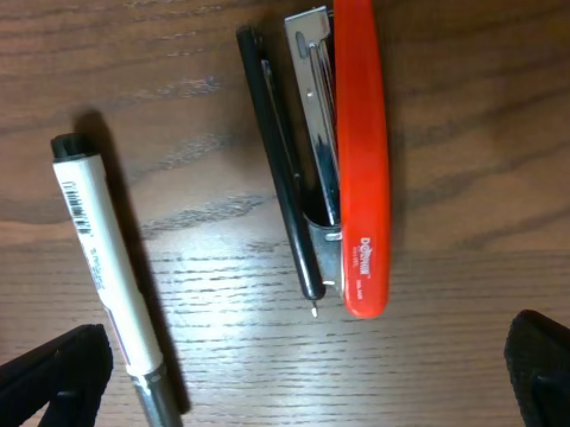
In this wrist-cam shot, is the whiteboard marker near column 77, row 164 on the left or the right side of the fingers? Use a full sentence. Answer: With respect to the fingers, the whiteboard marker near column 77, row 164 is located on the left.
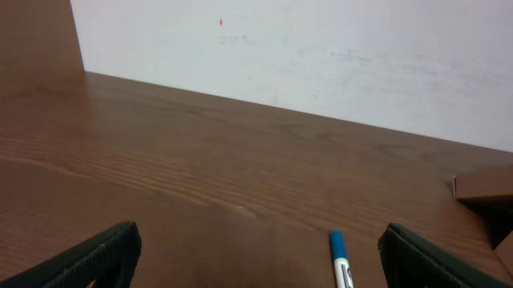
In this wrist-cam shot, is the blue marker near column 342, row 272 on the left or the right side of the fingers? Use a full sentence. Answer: With respect to the fingers, the blue marker near column 342, row 272 is located on the right.
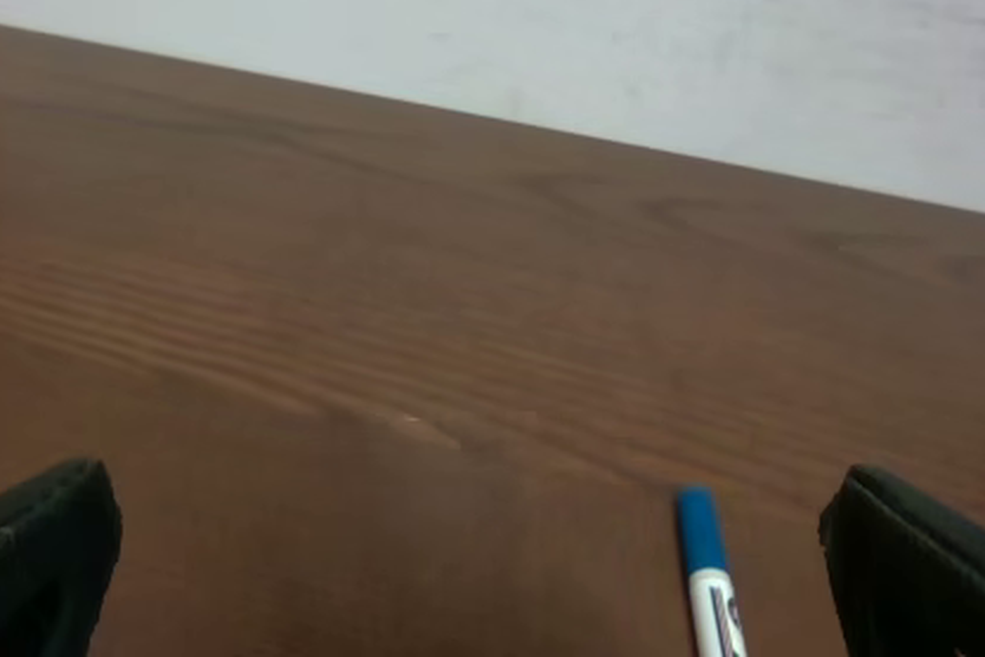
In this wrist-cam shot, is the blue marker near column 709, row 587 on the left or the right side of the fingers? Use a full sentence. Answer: With respect to the fingers, the blue marker near column 709, row 587 is located on the right.
